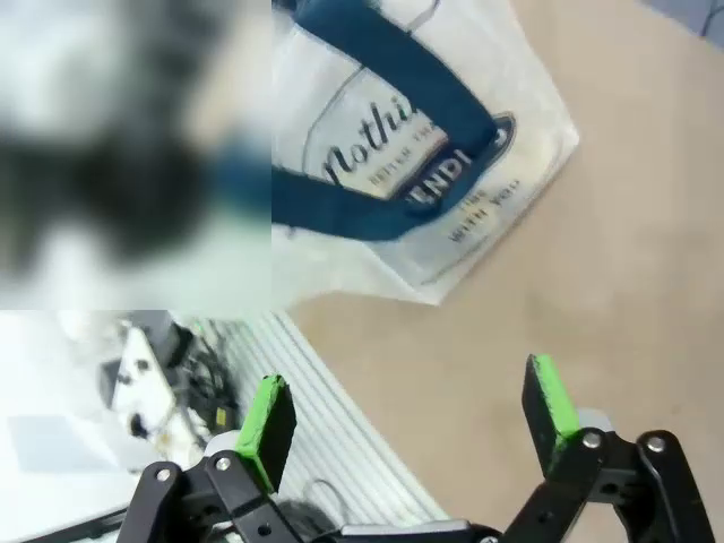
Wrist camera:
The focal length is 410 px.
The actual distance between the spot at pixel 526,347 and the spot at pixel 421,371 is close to 0.140 meters.
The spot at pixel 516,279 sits 0.441 meters from the camera.
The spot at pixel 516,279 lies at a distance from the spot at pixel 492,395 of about 0.135 meters.
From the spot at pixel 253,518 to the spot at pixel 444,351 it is 0.433 meters.
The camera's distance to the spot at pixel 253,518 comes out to 0.080 meters.
